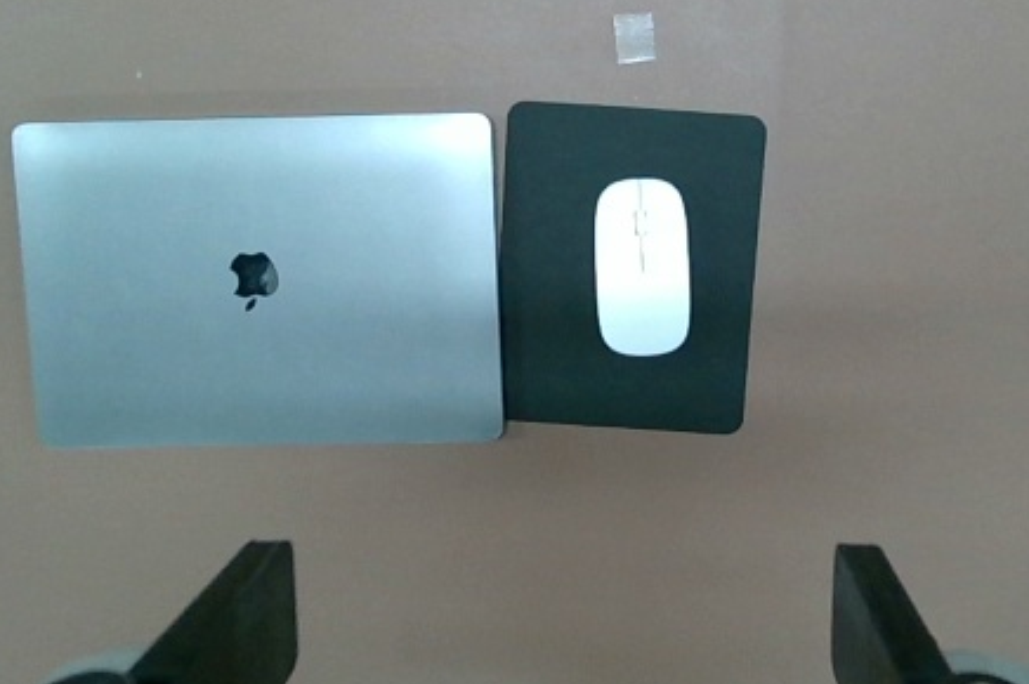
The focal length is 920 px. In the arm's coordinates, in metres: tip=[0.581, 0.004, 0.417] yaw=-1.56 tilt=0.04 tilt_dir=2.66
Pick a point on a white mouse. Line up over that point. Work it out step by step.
White mouse: at (643, 265)
Where the gripper would land: (621, 234)
Gap right in the picture ≈ 0.014 m
Gap up in the picture ≈ -0.020 m
Picture right, in the arm's axes = (cos(yaw), sin(yaw)) = (cos(-1.56), sin(-1.56)) = (0.011, -1.000)
Picture up, in the arm's axes = (-sin(yaw), cos(yaw)) = (1.000, 0.011)
Move = gap right × picture right + gap up × picture up = 0.014 × (0.011, -1.000) + (-0.020) × (1.000, 0.011) = (-0.020, -0.014) m
Goal = tip + move = (0.581, 0.004) + (-0.020, -0.014) = (0.561, -0.010) m
Distance to move = √((-0.020)² + (-0.014)²) = 0.024 m
Already lined up (within 0.02 m)? 0.024 ≥ 0.02, so no
